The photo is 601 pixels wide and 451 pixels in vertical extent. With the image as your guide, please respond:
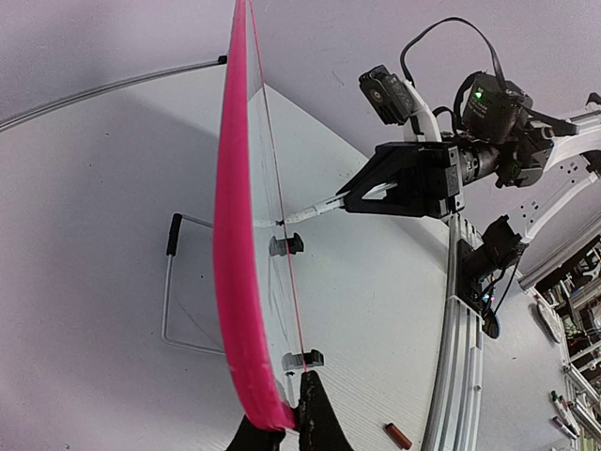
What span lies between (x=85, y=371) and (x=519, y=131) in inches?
19.26

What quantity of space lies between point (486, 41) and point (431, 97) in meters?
0.188

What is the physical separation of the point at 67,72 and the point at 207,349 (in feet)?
1.572

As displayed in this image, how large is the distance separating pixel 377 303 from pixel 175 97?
510 millimetres

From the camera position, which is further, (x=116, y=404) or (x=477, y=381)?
(x=477, y=381)

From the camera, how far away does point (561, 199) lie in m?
0.426

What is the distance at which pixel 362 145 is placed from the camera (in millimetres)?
790

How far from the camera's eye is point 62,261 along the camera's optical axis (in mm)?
270

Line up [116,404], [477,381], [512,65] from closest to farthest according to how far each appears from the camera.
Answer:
[116,404] → [477,381] → [512,65]

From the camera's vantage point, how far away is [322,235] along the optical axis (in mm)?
489

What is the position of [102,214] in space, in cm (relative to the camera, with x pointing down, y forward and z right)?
(-0.6, 32.9, -22.1)

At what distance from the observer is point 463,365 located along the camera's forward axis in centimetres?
43.0

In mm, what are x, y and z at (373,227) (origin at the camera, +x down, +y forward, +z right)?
(14, 571, 147)

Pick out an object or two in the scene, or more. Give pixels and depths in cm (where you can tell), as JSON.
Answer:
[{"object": "wire stand", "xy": [170, 283]}, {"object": "cap", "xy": [396, 437], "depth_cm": 30.7}]

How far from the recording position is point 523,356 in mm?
541

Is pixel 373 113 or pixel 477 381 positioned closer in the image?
pixel 477 381

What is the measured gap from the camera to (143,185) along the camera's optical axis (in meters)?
0.386

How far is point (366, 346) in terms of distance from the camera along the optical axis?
387 mm
